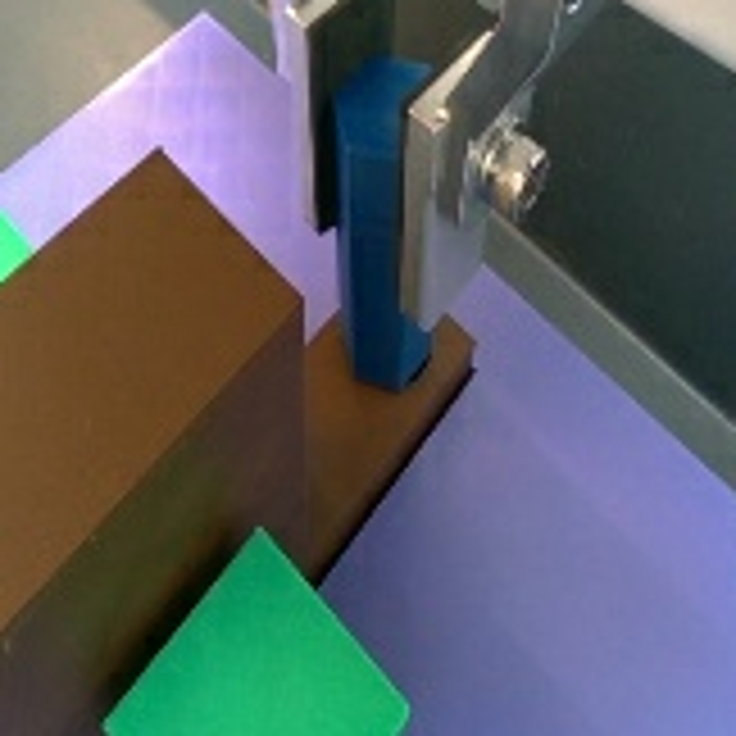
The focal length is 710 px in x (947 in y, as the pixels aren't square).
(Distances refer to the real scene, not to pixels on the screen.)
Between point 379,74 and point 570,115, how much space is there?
0.422ft

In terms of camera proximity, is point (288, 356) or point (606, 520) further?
point (606, 520)

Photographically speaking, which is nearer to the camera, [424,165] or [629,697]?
[424,165]

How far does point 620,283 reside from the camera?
0.259m

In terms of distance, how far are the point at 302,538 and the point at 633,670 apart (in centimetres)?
7.8

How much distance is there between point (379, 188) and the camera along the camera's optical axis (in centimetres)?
13.6

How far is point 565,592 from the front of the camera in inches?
6.41

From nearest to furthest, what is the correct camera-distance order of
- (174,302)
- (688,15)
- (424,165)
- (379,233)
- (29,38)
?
(688,15) → (174,302) → (424,165) → (379,233) → (29,38)

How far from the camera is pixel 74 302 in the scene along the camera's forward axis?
91mm

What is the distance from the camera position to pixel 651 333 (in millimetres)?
258

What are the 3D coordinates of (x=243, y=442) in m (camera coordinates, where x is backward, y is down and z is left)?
(-0.099, 0.008, 0.018)

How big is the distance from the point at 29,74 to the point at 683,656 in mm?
291

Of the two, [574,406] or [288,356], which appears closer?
[288,356]

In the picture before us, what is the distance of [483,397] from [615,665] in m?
0.057

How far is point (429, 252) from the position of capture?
0.129 m

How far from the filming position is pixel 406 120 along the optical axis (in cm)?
11.9

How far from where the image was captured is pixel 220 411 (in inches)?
3.56

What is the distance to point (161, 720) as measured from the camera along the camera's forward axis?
0.093m

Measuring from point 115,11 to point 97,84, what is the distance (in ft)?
0.119

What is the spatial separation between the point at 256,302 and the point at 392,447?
0.253 feet

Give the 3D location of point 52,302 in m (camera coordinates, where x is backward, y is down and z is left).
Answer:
(-0.091, -0.006, 0.041)

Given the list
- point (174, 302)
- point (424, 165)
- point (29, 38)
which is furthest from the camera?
point (29, 38)

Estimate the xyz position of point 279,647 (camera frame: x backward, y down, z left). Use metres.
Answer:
(-0.099, 0.029, 0.012)
